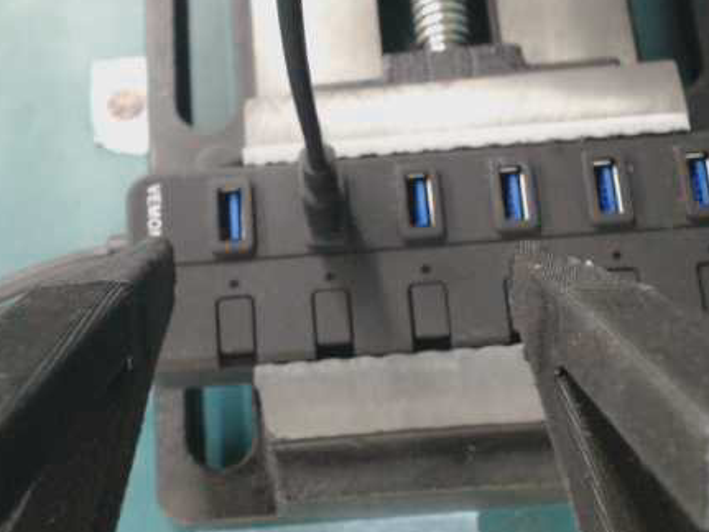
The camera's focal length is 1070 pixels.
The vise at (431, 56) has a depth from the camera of 25.5 centimetres.
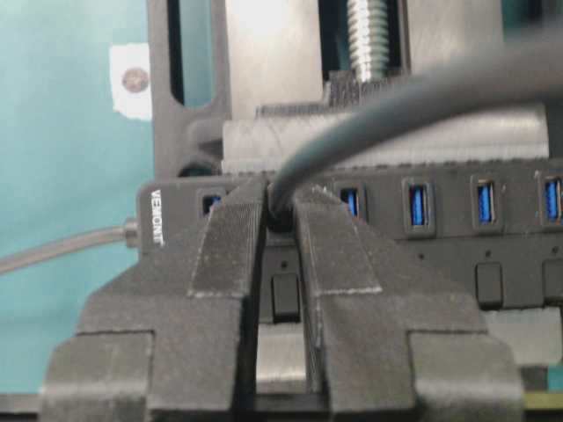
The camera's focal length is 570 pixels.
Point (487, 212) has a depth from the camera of 17.6 centimetres.
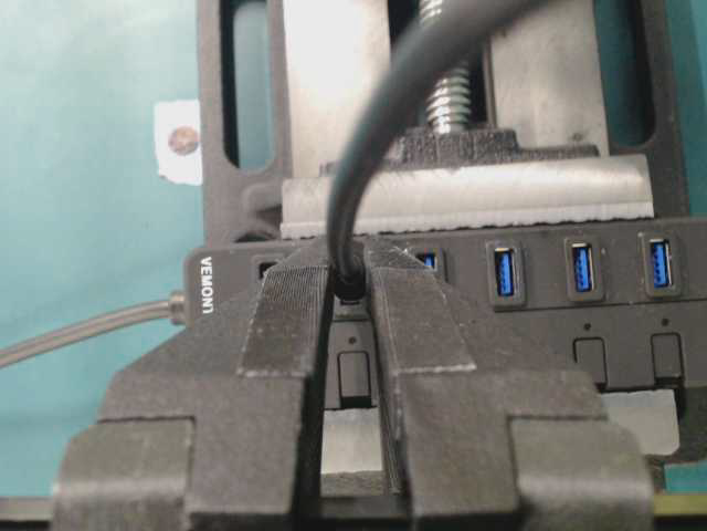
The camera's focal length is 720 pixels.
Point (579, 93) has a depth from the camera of 22.3 centimetres.
